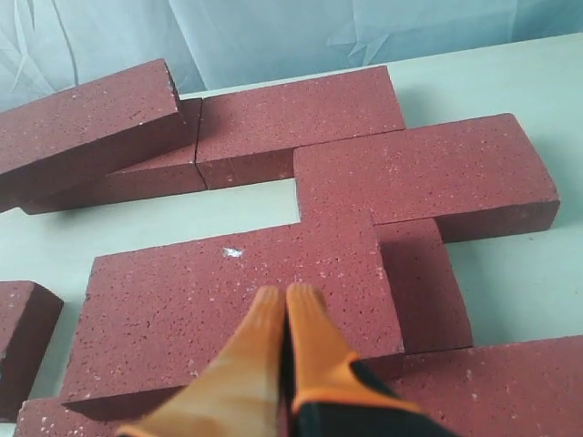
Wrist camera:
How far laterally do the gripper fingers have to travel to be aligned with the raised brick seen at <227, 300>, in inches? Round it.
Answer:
2 to the left
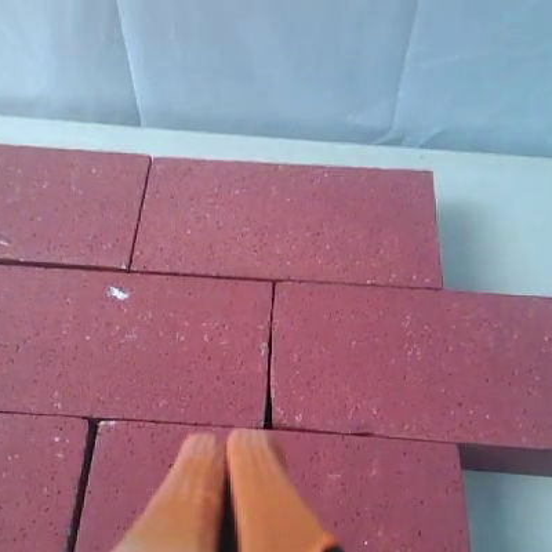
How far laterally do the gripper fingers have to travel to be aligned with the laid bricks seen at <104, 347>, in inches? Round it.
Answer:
3 to the left
